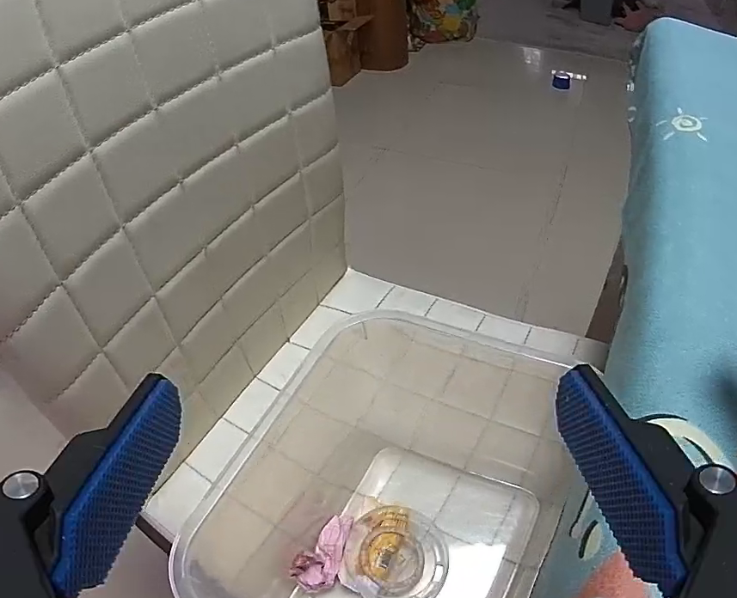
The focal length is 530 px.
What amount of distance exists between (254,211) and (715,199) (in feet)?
1.241

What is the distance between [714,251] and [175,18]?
1.246 ft

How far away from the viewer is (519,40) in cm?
243.2

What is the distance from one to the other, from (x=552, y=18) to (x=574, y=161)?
1631 mm

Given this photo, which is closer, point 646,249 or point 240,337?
point 646,249

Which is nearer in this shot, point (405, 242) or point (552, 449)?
point (552, 449)

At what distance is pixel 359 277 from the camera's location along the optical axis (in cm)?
67.8

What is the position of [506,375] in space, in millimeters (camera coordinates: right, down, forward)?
(104, 59, 391)

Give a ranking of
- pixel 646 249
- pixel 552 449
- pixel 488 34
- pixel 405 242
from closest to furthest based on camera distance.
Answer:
pixel 646 249 → pixel 552 449 → pixel 405 242 → pixel 488 34

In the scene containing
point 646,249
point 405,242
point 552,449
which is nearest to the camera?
point 646,249

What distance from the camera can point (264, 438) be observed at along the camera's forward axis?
0.342 metres

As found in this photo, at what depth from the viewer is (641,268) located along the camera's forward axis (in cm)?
24.2

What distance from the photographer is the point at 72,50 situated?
272mm

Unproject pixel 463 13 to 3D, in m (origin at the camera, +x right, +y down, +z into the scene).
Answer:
(0.484, -1.414, 2.330)

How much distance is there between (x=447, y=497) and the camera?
1.525 feet

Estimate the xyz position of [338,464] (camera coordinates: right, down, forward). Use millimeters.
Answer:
(-27, 150, 460)

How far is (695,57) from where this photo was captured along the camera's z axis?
398mm

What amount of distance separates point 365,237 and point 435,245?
19.4 centimetres

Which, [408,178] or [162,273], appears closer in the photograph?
[162,273]

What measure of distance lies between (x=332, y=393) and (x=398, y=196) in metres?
1.214

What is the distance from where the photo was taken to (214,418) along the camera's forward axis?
53.2cm

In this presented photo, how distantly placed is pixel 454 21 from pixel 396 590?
254.4cm

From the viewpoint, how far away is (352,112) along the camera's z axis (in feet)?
6.374
